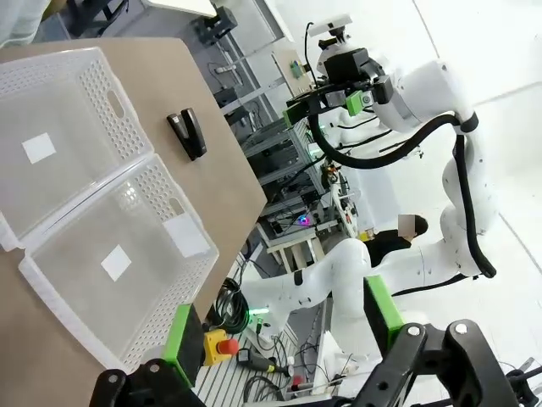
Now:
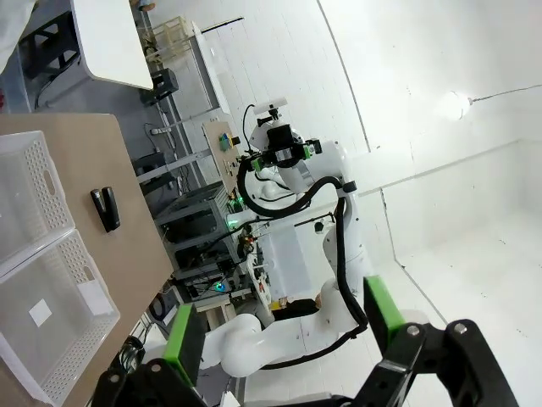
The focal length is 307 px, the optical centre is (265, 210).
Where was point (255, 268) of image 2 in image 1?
[341, 198]
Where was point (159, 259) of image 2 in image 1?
[251, 189]
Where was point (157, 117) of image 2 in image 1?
[219, 56]
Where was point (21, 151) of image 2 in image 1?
[76, 75]
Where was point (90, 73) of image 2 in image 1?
[147, 2]
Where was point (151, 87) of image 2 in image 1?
[214, 14]
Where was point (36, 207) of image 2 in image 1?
[102, 136]
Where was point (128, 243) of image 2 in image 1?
[215, 173]
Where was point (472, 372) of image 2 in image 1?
on the gripper
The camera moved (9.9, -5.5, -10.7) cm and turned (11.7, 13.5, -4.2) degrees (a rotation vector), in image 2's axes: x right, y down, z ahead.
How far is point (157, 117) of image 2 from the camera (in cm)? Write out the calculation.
In image 1: (219, 56)
Lens distortion: too large to triangulate
Depth by eye: about 341.1 cm
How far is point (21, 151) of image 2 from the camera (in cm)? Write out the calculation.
In image 1: (76, 75)
Lens distortion: too large to triangulate
Depth by eye: about 48.7 cm
